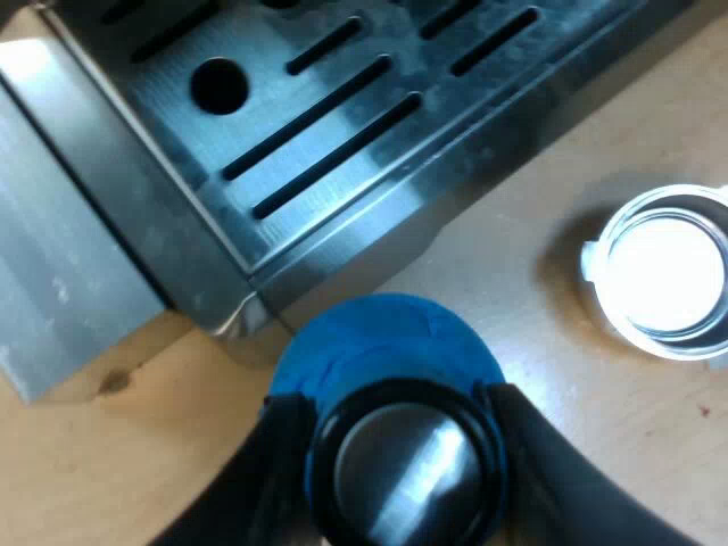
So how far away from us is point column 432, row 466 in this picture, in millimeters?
85
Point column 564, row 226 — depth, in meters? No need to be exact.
0.27
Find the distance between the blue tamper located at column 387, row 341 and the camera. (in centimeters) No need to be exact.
13
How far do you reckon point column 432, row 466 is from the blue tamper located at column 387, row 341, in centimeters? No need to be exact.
5
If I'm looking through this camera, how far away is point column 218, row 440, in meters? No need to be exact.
0.26
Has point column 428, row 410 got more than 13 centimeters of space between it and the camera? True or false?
false
